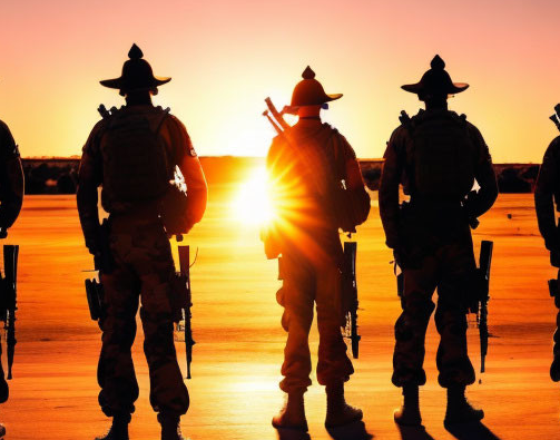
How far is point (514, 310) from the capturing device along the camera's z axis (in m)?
15.5

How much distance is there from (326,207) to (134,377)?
73.7 inches

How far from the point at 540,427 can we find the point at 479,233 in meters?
26.1

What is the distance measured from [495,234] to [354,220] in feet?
83.9

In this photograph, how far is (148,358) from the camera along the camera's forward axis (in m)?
6.14

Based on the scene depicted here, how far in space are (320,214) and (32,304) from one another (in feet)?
35.2

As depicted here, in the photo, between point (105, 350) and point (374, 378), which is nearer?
point (105, 350)

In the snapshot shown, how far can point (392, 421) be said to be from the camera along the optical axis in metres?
6.85

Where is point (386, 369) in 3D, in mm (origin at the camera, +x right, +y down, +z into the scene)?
(1143, 1592, 9931)

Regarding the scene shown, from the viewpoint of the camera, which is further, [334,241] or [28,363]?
[28,363]

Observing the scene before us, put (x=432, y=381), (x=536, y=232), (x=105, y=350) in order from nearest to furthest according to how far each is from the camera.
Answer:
1. (x=105, y=350)
2. (x=432, y=381)
3. (x=536, y=232)

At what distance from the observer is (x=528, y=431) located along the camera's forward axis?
6.43m

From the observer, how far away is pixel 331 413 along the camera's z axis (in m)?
6.70

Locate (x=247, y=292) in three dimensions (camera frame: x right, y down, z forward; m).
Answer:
(-0.62, 1.38, 17.72)

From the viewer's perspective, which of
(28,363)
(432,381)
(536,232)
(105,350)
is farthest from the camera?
(536,232)

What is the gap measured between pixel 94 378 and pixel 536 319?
7857mm

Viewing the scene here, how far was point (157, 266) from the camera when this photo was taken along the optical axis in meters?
6.11

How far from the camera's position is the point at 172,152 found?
6.30 metres

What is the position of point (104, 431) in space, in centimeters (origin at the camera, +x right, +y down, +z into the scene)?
(-125, 150, 665)

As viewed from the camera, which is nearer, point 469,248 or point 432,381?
point 469,248

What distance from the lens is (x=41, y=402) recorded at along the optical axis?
7726 mm

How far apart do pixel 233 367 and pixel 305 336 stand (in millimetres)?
3772

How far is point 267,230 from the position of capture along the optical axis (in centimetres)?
700
